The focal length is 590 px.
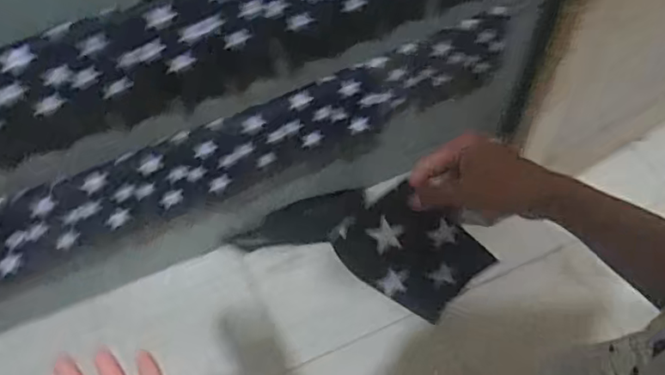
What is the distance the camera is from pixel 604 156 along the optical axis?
173.8cm

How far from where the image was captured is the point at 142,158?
1072 millimetres

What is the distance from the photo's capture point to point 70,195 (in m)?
1.053

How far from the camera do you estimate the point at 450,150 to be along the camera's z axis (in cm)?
51.6

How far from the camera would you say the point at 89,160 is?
1148 mm

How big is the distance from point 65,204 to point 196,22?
0.427 metres

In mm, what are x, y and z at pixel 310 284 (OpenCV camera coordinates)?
(-57, 251, 1534)

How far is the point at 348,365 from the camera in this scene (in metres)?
1.510

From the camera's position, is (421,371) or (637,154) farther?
(637,154)

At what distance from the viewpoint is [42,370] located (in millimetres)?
1408

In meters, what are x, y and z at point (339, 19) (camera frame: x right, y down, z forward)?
(0.013, -0.291, 1.024)

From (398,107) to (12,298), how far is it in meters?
1.038

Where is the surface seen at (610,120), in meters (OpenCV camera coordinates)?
(0.780, -0.187, 1.658)

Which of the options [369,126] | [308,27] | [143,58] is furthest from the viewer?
[369,126]

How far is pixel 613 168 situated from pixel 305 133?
107.4 cm

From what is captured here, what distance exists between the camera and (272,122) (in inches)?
44.75

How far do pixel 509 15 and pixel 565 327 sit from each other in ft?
2.603

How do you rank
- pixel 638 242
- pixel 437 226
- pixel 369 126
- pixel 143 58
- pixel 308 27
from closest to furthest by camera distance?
pixel 638 242, pixel 437 226, pixel 143 58, pixel 308 27, pixel 369 126

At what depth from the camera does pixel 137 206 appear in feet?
3.703

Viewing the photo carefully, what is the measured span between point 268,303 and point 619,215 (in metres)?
1.135

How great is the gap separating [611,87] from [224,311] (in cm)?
116.4

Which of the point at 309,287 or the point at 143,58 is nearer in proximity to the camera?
the point at 143,58

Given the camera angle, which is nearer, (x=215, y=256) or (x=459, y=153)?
(x=459, y=153)
